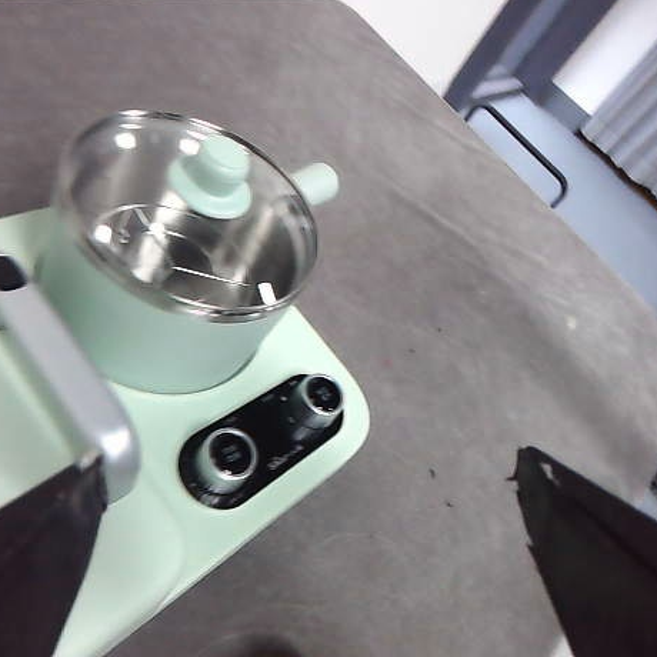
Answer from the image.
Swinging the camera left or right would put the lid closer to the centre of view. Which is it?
Left.
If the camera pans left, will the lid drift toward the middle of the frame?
Yes.
